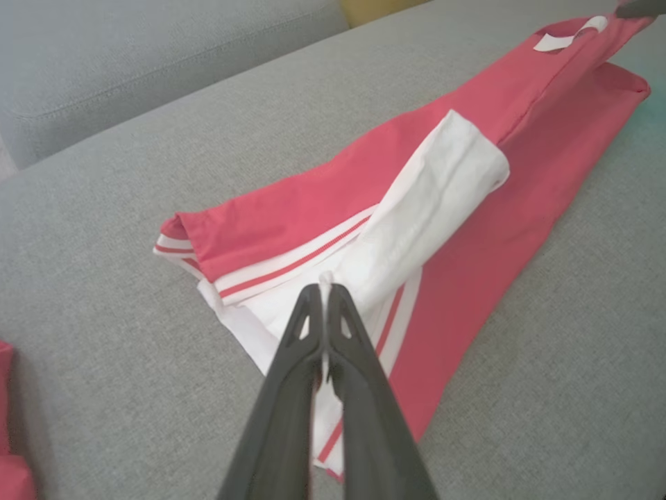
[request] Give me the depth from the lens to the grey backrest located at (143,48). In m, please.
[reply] 0.45
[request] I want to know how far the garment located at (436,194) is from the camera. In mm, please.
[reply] 135
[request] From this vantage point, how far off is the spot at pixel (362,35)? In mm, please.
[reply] 412
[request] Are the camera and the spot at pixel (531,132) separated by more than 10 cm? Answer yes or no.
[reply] yes
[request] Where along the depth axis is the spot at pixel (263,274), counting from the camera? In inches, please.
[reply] 7
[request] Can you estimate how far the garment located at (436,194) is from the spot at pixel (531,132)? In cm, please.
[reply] 18
